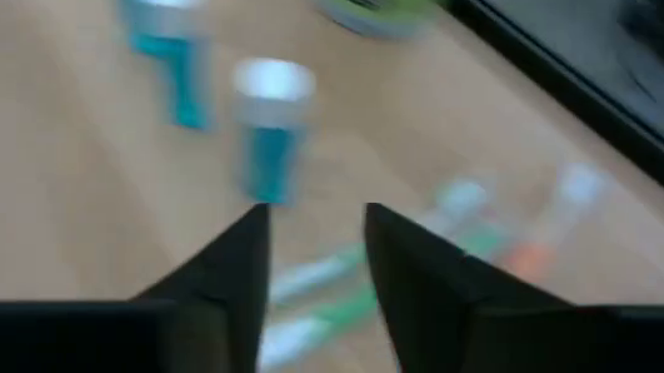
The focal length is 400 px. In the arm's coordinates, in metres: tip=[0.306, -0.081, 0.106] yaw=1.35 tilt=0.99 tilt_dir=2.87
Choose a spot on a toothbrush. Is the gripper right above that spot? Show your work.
Toothbrush: at (464, 197)
Where the gripper would land: (283, 317)
Offset right in the image ≈ 0.112 m
Offset up in the image ≈ 0.071 m
Image right, in the arm's axes = (cos(yaw), sin(yaw)) = (cos(1.35), sin(1.35)) = (0.219, 0.976)
Image up, in the arm's axes = (-sin(yaw), cos(yaw)) = (-0.976, 0.219)
Move = offset right · image right + offset up · image up = 0.112 · (0.219, 0.976) + 0.071 · (-0.976, 0.219) = (-0.045, 0.125) m
Target = tip + move = (0.306, -0.081) + (-0.045, 0.125) = (0.261, 0.044) m
Length of the move = √((-0.045)² + 0.125²) = 0.133 m
Lined up (within 0.02 m)? 0.133 ≥ 0.02, so no
